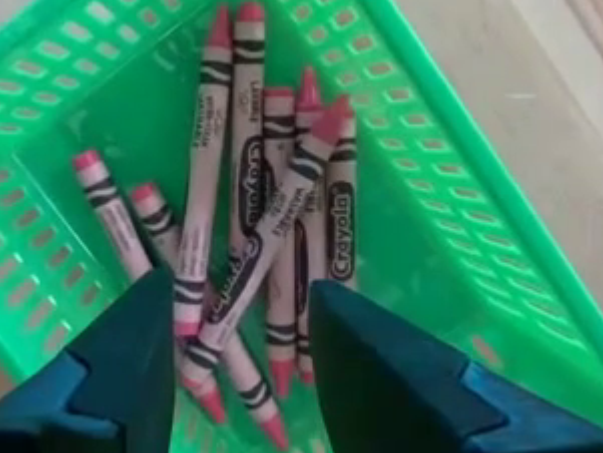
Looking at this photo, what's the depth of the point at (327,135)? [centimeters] ~18.0 centimeters
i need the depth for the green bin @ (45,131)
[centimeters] ~18.0 centimeters
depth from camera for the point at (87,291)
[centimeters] ~18.3 centimeters
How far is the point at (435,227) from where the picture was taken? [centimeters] ~19.7 centimeters
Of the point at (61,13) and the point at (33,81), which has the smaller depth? the point at (61,13)
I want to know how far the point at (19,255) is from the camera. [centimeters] ~16.1 centimeters
